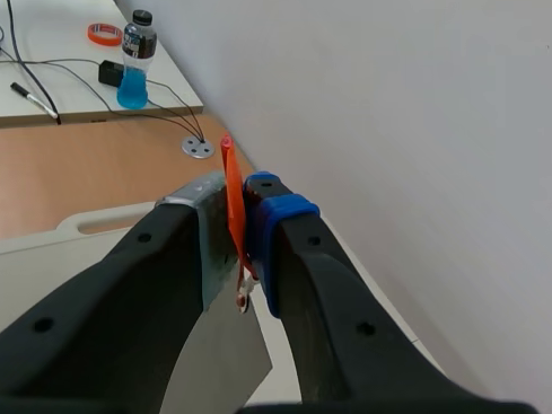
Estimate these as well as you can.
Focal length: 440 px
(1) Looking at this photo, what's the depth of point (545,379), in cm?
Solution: 57.0 cm
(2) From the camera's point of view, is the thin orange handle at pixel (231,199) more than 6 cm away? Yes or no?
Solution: yes
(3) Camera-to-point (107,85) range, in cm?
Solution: 102.2 cm
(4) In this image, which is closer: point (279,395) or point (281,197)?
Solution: point (281,197)
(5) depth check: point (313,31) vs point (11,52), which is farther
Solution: point (11,52)
